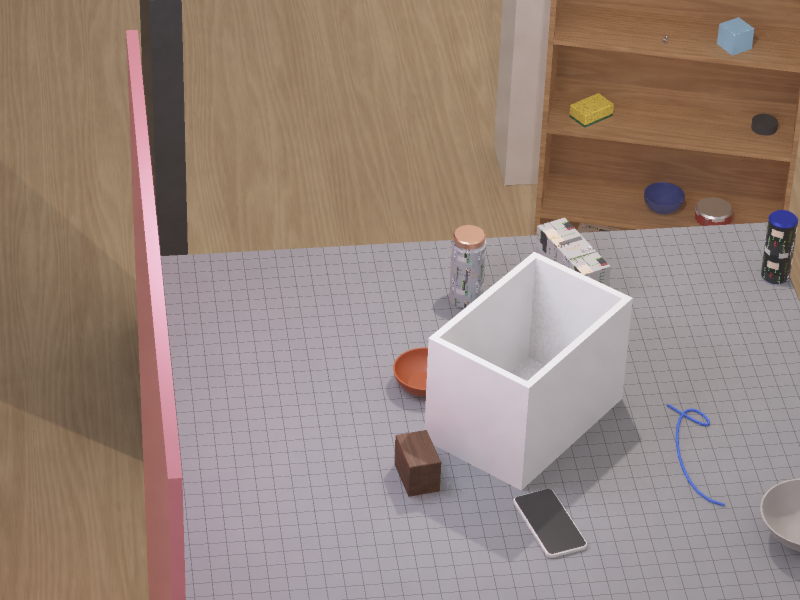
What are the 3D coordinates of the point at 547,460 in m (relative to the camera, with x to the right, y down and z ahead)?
(0.245, 0.266, 4.502)

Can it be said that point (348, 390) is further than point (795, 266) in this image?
No

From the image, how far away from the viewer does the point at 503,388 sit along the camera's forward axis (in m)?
4.367

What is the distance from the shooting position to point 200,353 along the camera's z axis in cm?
471.8

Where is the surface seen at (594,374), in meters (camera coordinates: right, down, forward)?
(0.324, 0.124, 4.517)

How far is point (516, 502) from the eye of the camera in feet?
14.530

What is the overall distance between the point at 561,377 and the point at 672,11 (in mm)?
1833

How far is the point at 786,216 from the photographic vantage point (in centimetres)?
485.7

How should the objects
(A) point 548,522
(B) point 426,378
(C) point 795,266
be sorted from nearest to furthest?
(A) point 548,522 < (B) point 426,378 < (C) point 795,266

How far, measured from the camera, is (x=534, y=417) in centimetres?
439.0

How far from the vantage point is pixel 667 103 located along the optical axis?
619.3 cm

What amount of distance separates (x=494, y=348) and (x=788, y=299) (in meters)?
0.612

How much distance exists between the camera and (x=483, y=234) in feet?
15.629

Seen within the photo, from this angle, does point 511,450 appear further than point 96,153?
No

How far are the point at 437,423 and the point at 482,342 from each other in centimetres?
16.1

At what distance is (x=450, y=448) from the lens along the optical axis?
178.11 inches

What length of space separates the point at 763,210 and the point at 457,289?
165.9cm
